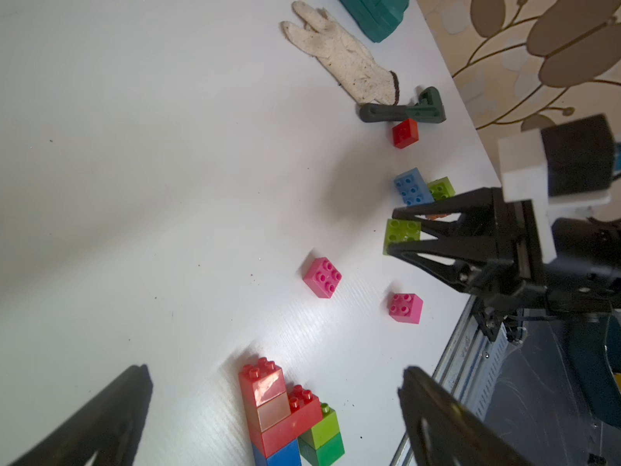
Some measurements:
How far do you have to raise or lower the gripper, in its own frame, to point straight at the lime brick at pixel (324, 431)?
Down: 17.9 cm.
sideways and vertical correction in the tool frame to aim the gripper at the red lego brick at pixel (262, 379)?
Left: 1.1 cm; down: 11.9 cm.
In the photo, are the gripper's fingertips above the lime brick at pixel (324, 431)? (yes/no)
Yes.
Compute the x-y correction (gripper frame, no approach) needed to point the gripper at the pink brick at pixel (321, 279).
Right: 5.2 cm; down: 8.5 cm.
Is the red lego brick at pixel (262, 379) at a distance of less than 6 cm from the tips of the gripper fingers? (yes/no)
No.
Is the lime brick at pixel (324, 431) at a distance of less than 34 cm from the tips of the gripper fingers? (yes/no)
Yes.
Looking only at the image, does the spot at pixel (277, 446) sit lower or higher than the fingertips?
Lower.
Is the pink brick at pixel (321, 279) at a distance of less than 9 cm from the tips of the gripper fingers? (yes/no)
No.
